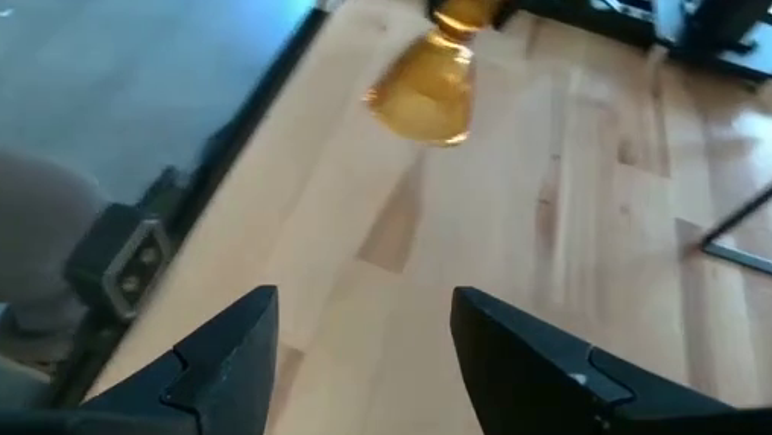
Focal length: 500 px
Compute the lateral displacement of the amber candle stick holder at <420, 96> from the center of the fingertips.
right: 4.3 centimetres

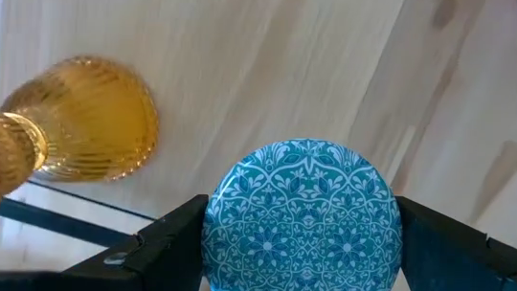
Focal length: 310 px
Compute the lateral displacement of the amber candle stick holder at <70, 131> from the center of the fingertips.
left: 9.9 centimetres

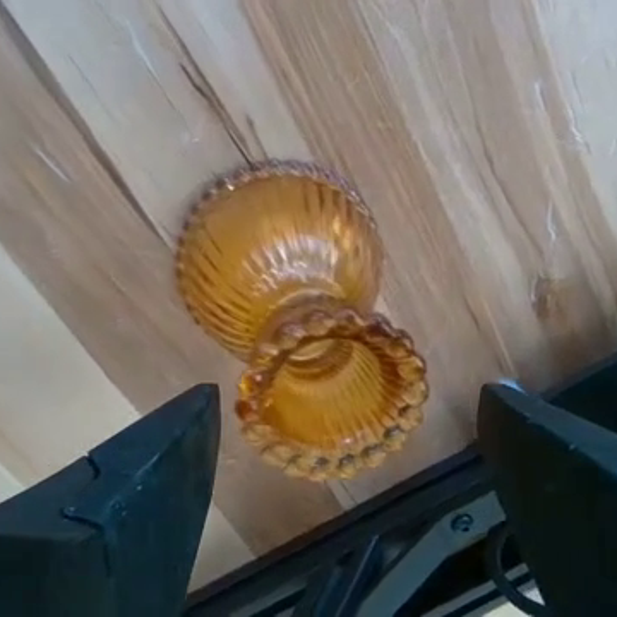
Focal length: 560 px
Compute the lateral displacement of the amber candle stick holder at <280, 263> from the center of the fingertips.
left: 1.8 centimetres

